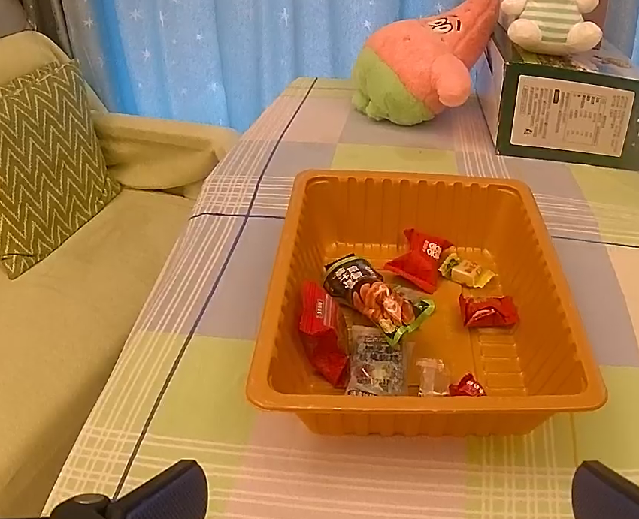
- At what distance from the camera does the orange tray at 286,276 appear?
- Close to 39.7 cm.
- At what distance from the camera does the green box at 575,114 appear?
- Close to 63.0 cm.
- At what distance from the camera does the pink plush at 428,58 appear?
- Close to 69.2 cm.
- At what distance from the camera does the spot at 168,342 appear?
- Close to 44.1 cm.
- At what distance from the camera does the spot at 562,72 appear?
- Close to 60.5 cm.
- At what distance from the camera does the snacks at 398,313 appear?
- Close to 40.3 cm.
